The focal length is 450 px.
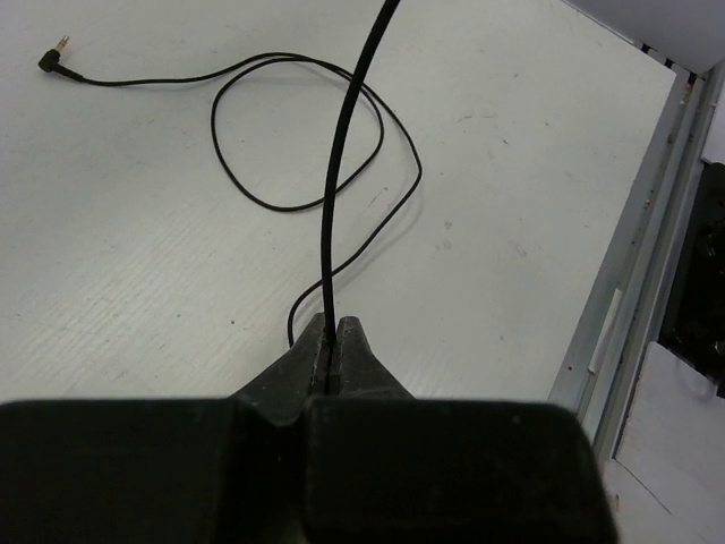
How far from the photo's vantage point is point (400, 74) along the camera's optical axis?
349 millimetres

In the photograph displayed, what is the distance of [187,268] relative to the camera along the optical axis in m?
0.24

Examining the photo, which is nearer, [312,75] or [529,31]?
[312,75]

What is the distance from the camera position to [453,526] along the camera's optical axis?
0.096 feet

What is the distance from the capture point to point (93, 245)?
23.8 centimetres

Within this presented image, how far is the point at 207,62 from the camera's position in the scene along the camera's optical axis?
309 millimetres

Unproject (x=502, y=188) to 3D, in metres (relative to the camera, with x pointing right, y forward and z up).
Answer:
(0.108, 0.323, 0.064)

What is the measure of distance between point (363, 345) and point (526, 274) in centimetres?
21.4

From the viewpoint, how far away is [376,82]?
33.9 cm

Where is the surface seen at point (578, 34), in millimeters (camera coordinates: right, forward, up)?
(221, 433, 238)

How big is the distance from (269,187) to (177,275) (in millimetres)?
79

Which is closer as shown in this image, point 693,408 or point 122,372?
point 122,372

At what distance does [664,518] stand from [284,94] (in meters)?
0.35

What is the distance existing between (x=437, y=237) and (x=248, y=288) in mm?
126

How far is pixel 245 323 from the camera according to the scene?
0.24 metres

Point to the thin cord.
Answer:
(330, 193)

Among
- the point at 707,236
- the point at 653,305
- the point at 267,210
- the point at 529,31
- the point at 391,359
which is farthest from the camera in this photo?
the point at 529,31

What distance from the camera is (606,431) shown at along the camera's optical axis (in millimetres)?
264
